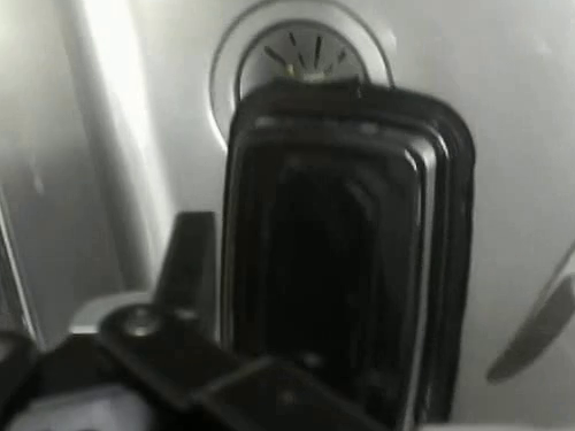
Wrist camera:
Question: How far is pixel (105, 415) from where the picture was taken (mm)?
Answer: Around 116 millimeters

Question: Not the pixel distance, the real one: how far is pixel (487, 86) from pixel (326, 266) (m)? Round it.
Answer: Around 0.14 meters

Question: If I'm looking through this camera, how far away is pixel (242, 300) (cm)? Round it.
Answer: Around 52 centimeters

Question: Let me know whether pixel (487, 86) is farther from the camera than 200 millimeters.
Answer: Yes

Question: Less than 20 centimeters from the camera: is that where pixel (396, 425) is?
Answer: No

